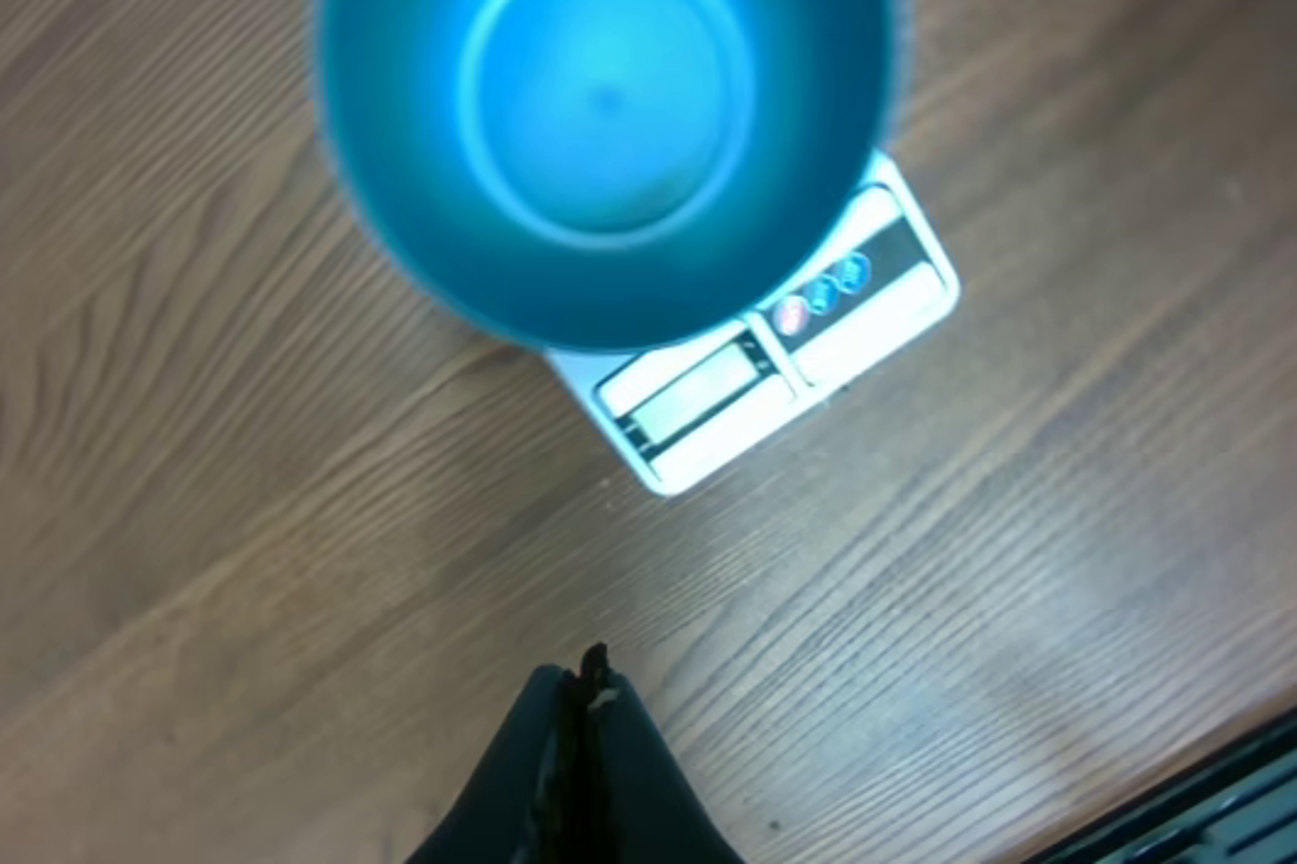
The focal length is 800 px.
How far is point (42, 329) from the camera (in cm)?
35.0
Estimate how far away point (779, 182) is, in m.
0.272
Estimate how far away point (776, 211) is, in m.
0.268
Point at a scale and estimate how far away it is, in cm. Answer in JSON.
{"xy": [688, 400], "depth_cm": 33.1}
